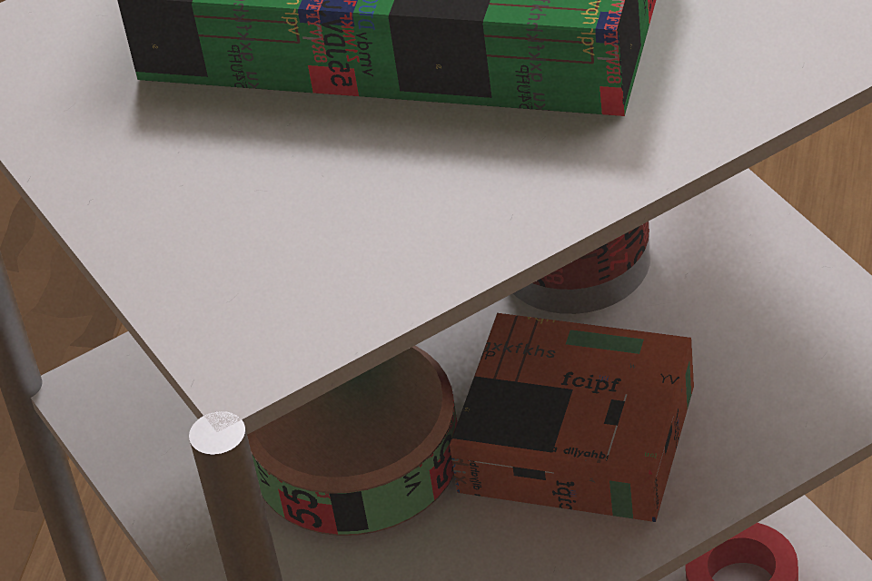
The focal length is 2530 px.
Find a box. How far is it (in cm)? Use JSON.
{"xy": [574, 417], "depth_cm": 99.5}
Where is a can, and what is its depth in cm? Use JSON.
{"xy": [361, 449], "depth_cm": 99.0}
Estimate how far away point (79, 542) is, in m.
1.147
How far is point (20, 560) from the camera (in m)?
2.157
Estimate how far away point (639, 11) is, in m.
0.885
